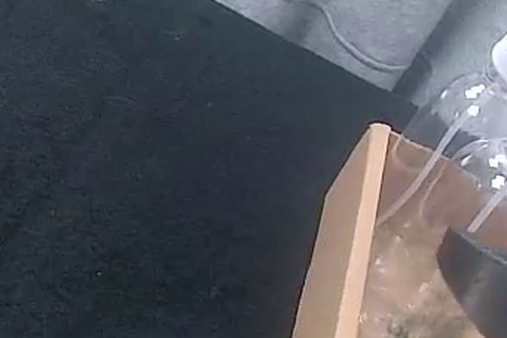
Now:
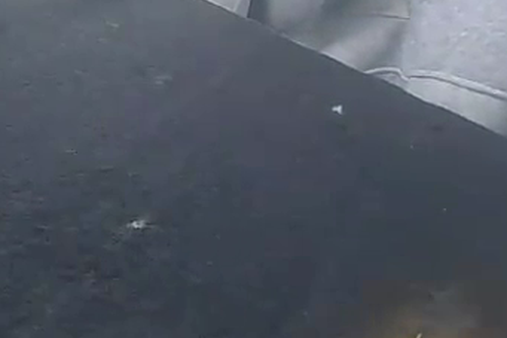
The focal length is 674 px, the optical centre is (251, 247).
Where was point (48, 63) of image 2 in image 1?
out of view
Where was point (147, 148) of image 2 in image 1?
out of view
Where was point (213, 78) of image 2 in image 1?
out of view
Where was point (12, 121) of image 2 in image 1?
out of view
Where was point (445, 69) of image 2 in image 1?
out of view
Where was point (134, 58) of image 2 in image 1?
out of view
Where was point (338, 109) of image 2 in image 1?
out of view
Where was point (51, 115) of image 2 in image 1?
out of view
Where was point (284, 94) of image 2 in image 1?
out of view
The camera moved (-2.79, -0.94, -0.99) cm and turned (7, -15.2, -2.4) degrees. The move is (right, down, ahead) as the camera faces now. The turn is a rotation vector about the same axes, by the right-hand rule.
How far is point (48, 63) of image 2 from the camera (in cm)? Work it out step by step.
Same point in image 1: out of view, so can't triangulate
Depth by eye: about 35.7 cm
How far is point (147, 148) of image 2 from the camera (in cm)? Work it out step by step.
Same point in image 1: out of view, so can't triangulate
Depth by eye: about 32.6 cm
